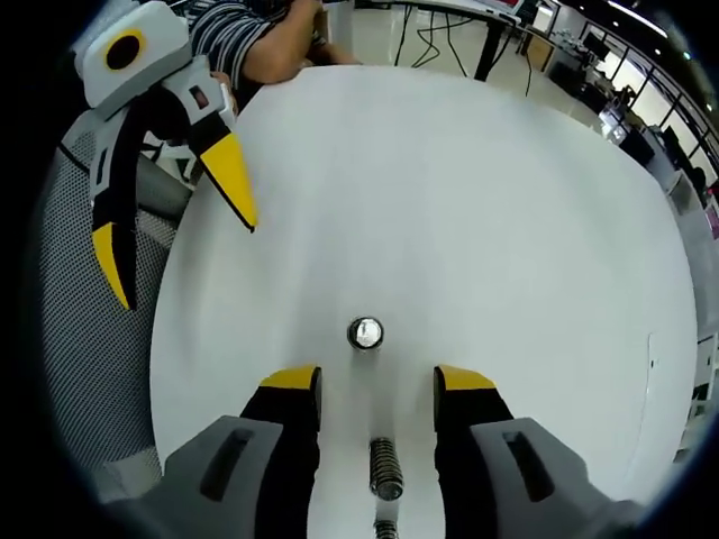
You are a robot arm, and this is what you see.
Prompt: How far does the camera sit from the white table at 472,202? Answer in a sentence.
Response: The distance between the camera and the white table at 472,202 comes out to 18.9 cm.

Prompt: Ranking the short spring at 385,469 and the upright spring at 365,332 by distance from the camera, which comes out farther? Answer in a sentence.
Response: Of the short spring at 385,469 and the upright spring at 365,332, the one farther from the camera is the upright spring.

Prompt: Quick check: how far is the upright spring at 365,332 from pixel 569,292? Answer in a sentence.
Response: The estimated distance from pixel 569,292 to the upright spring at 365,332 is 18.6 cm.

